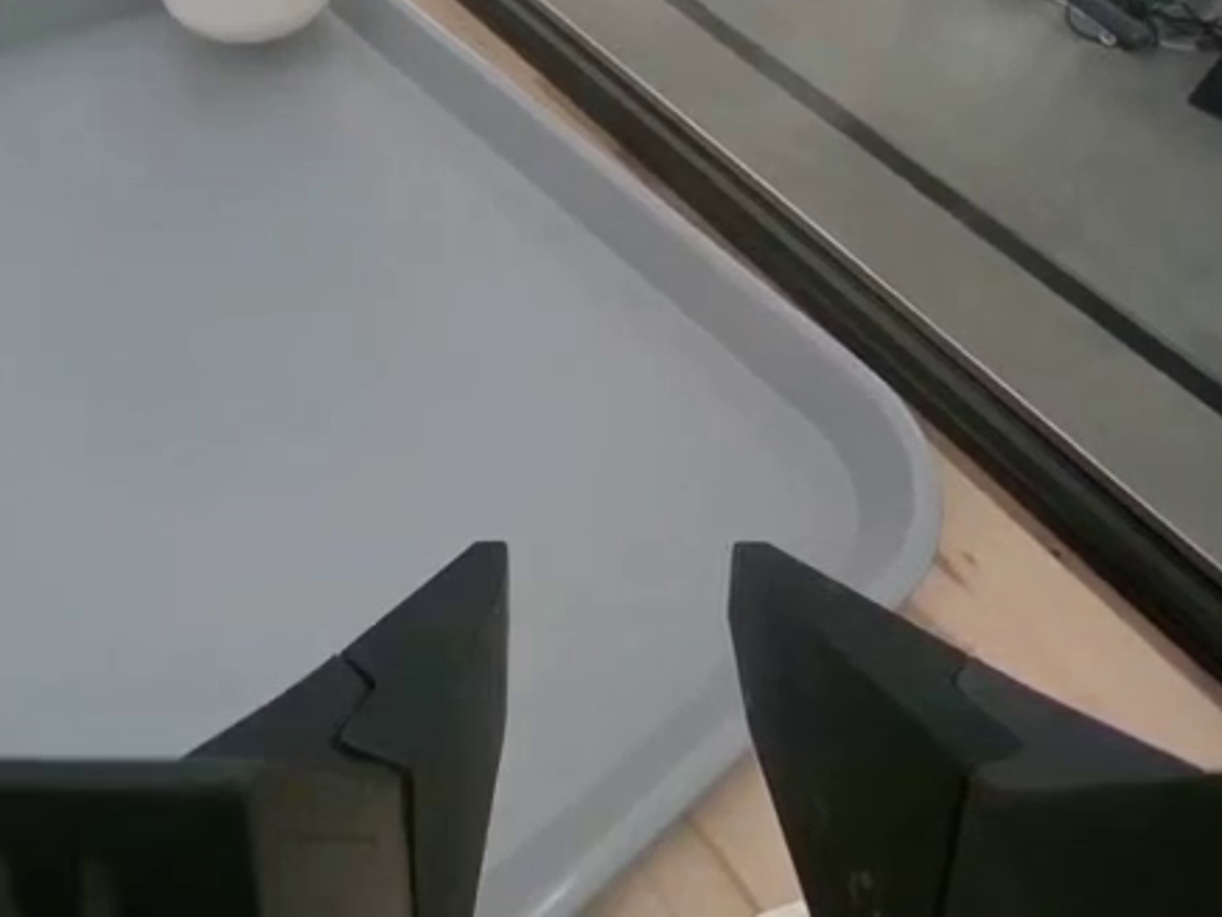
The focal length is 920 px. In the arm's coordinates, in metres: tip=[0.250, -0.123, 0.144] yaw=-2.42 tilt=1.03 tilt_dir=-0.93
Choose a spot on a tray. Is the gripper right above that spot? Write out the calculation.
Tray: pixel (200, 360)
Going straight down, the gripper lands at: (494, 873)
Offset right in the picture ≈ -0.111 m
Offset up in the picture ≈ 0.163 m
Picture right, in the arm's axes = (cos(yaw), sin(yaw)) = (cos(-2.42), sin(-2.42)) = (-0.751, -0.661)
Picture up, in the arm's axes = (-sin(yaw), cos(yaw)) = (0.661, -0.751)
Move = offset right × picture right + offset up × picture up = -0.111 × (-0.751, -0.661) + 0.163 × (0.661, -0.751) = (0.191, -0.049) m
New position = tip + move = (0.250, -0.123) + (0.191, -0.049) = (0.441, -0.172) m
Distance to move = √(0.191² + (-0.049)²) = 0.197 m
Lined up (within 0.02 m)? 0.197 ≥ 0.02, so no
